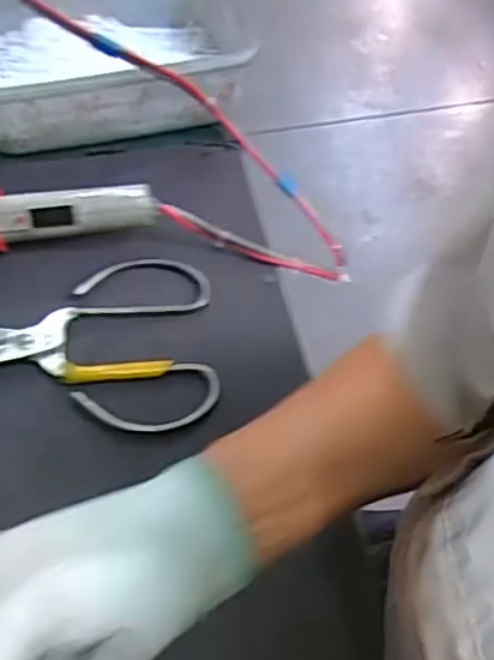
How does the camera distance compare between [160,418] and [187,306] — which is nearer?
[160,418]

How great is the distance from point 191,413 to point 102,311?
9.6cm

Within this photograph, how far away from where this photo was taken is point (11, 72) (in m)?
0.617

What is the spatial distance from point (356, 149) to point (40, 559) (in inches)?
61.74

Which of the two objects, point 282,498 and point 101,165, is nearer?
point 282,498

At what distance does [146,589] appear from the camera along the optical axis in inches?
10.70

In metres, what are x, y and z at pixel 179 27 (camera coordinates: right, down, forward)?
(-0.061, -0.272, 0.667)

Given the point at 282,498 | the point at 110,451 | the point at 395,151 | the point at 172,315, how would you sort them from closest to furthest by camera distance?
the point at 282,498 → the point at 110,451 → the point at 172,315 → the point at 395,151

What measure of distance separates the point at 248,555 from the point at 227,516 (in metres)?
0.026

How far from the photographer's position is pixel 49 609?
0.255 meters

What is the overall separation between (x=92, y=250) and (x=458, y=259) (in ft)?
0.961

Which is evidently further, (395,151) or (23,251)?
(395,151)

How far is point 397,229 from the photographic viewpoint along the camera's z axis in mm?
1554

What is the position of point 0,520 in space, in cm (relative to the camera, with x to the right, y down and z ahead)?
(-14.0, 10.8, 41.1)

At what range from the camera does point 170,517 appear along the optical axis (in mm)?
283

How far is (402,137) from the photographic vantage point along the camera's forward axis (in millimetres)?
1754

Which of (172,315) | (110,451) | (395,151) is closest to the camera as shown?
(110,451)

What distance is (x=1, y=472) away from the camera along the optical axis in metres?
0.428

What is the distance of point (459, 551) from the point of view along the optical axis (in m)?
0.227

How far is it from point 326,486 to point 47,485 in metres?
0.179

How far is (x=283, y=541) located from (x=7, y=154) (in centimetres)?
39.9

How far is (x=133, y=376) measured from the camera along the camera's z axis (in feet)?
1.525

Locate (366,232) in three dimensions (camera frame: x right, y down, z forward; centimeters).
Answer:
(24.7, -20.3, 154.5)
